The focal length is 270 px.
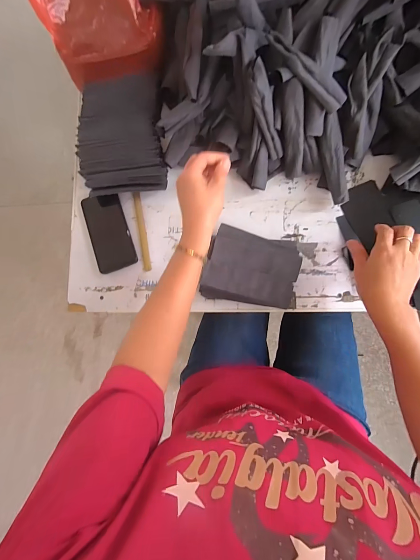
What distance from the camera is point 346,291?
48.6 centimetres

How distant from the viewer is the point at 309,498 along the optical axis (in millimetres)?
239

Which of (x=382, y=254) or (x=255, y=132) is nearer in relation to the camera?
(x=382, y=254)

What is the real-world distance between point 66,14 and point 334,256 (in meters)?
0.612

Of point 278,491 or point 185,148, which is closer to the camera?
point 278,491

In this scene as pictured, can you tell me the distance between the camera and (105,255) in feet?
1.763

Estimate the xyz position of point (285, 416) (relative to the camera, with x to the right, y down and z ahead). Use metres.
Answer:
(0.105, 0.189, 0.380)

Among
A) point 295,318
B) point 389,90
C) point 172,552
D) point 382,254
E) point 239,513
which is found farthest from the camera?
point 295,318

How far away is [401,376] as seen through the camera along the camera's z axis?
1.223 feet

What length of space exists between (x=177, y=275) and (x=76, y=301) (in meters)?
0.282

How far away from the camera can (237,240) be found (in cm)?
48.6

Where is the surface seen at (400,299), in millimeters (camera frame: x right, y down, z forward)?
(264, 26, 372)

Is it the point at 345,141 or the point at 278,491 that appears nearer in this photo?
the point at 278,491

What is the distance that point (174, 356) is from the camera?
0.391m

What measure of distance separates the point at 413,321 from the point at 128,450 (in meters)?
0.384

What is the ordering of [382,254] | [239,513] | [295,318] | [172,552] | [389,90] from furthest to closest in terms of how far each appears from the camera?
[295,318] → [389,90] → [382,254] → [239,513] → [172,552]

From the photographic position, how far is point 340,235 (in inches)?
19.42

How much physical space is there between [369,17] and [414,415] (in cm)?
57.3

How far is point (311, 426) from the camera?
348mm

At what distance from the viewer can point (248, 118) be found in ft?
1.520

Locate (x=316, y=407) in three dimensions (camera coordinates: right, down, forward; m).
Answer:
(0.156, 0.186, 0.399)

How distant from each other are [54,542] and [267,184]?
21.33 inches

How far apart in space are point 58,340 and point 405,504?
1460 mm
